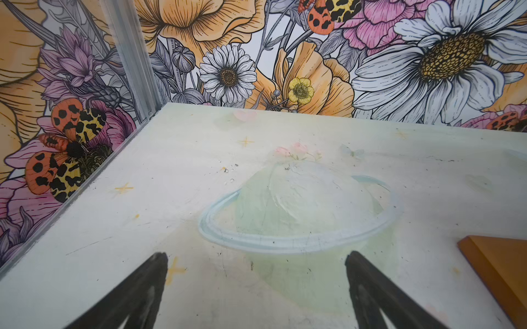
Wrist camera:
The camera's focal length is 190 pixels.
The straight-line distance between the gripper tips and the stem at (308,32) is 39.7 cm.
